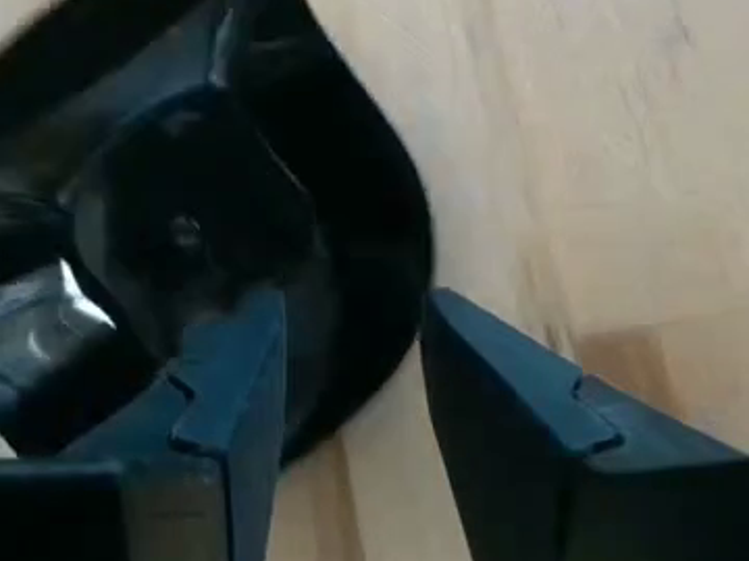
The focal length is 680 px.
Say the move that gets the fingers lined up with the plate seen at (304, 161). Roughly is fine. Don't use digits. -> Left by one centimetre / up by two centimetres
